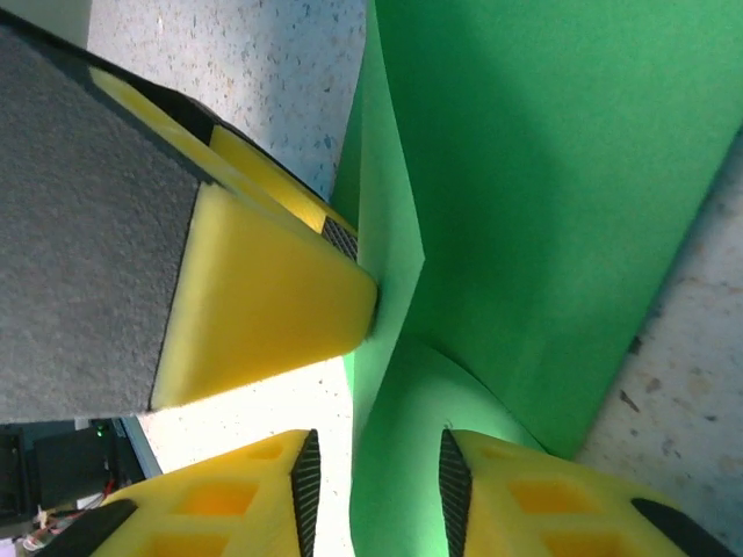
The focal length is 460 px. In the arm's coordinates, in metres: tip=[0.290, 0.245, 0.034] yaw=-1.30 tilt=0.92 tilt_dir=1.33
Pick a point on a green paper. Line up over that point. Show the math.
Green paper: at (430, 395)
Going straight down, the gripper lands at: (451, 424)
Offset right in the image ≈ -0.006 m
Offset up in the image ≈ 0.006 m
Image right, in the arm's axes = (cos(yaw), sin(yaw)) = (cos(-1.30), sin(-1.30)) = (0.267, -0.964)
Image up, in the arm's axes = (-sin(yaw), cos(yaw)) = (0.964, 0.267)
Move = offset right × image right + offset up × image up = -0.006 × (0.267, -0.964) + 0.006 × (0.964, 0.267) = (0.004, 0.007) m
Target = tip + move = (0.290, 0.245) + (0.004, 0.007) = (0.294, 0.252) m
Length of the move = √(0.004² + 0.007²) = 0.008 m
Already lined up (within 0.02 m)? 0.008 < 0.02, so yes
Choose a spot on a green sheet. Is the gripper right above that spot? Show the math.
Green sheet: at (565, 128)
Going straight down, the gripper lands at: (451, 424)
Offset right in the image ≈ 0.027 m
Offset up in the image ≈ 0.063 m
Image right, in the arm's axes = (cos(yaw), sin(yaw)) = (cos(-1.30), sin(-1.30)) = (0.267, -0.964)
Image up, in the arm's axes = (-sin(yaw), cos(yaw)) = (0.964, 0.267)
Move = offset right × image right + offset up × image up = 0.027 × (0.267, -0.964) + 0.063 × (0.964, 0.267) = (0.068, -0.009) m
Target = tip + move = (0.290, 0.245) + (0.068, -0.009) = (0.358, 0.236) m
Length of the move = √(0.068² + (-0.009)²) = 0.069 m
Lined up (within 0.02 m)? 0.069 ≥ 0.02, so no
